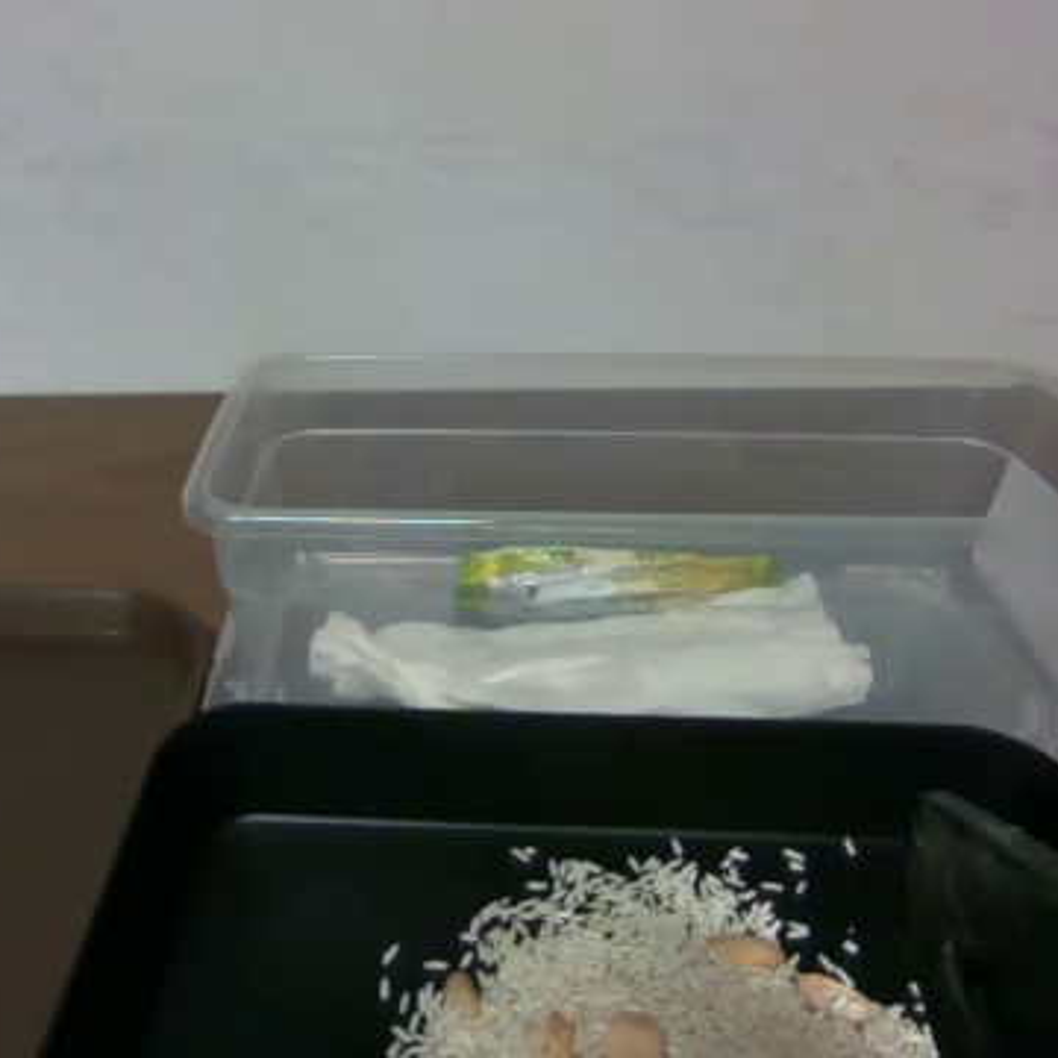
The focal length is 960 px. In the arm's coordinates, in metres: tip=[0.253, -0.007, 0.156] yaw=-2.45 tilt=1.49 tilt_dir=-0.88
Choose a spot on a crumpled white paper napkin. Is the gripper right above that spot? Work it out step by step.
Crumpled white paper napkin: pixel (601, 662)
Spot straight below the gripper: below the picture
Gap right in the picture: about 0.062 m
Gap up in the picture: about 0.212 m
Picture right, in the arm's axes = (cos(yaw), sin(yaw)) = (cos(-2.45), sin(-2.45)) = (-0.770, -0.638)
Picture up, in the arm's axes = (-sin(yaw), cos(yaw)) = (0.638, -0.770)
Move = gap right * picture right + gap up * picture up = 0.062 * (-0.770, -0.638) + 0.212 * (0.638, -0.770) = (0.088, -0.203) m
Goal = tip + move = (0.253, -0.007) + (0.088, -0.203) = (0.341, -0.210) m
Distance to move = sqrt(0.088^2 + (-0.203)^2) = 0.221 m
Lined up (within 0.02 m)? 0.221 >= 0.02, so no
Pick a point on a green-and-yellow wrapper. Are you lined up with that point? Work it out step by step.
Green-and-yellow wrapper: pixel (615, 577)
Spot straight below the gripper: below the picture
Gap right in the picture: about 0.075 m
Gap up in the picture: about 0.265 m
Picture right, in the arm's axes = (cos(yaw), sin(yaw)) = (cos(-2.45), sin(-2.45)) = (-0.770, -0.638)
Picture up, in the arm's axes = (-sin(yaw), cos(yaw)) = (0.638, -0.770)
Move = gap right * picture right + gap up * picture up = 0.075 * (-0.770, -0.638) + 0.265 * (0.638, -0.770) = (0.111, -0.252) m
Goal = tip + move = (0.253, -0.007) + (0.111, -0.252) = (0.364, -0.259) m
Distance to move = sqrt(0.111^2 + (-0.252)^2) = 0.275 m
Lined up (within 0.02 m)? 0.275 >= 0.02, so no
